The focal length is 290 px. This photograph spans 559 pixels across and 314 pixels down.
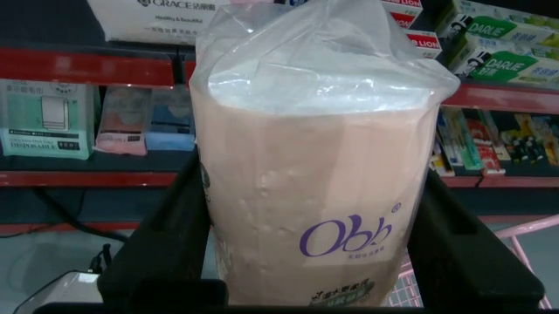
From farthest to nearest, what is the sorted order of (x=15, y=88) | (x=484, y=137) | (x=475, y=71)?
(x=484, y=137)
(x=15, y=88)
(x=475, y=71)

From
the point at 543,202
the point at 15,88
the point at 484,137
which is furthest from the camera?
the point at 543,202

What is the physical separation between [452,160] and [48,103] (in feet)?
3.680

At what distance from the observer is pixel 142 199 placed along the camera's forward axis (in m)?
1.078

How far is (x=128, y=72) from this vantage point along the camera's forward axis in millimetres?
376

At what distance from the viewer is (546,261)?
56.97 inches

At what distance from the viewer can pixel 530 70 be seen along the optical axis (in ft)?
1.476

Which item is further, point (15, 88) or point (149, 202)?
point (149, 202)

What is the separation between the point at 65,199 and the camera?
1022 mm

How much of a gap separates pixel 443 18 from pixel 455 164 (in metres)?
0.573

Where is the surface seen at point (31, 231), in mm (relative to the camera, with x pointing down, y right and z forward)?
(250, -837, 1007)

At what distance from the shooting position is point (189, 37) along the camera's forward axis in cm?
35.1

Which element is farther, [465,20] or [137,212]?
[137,212]

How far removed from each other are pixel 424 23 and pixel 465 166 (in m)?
0.600

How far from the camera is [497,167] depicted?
0.924 metres

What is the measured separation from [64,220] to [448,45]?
1.196 m

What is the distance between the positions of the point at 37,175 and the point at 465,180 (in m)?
1.202

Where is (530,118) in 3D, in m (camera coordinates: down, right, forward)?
(-0.151, 0.943, 1.046)

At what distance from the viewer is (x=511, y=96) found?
47.9cm

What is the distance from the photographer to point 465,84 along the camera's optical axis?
0.451 meters

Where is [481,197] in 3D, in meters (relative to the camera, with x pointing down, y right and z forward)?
(0.167, 0.903, 1.240)

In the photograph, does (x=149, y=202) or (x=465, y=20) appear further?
(x=149, y=202)

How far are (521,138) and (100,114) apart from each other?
4.381 ft
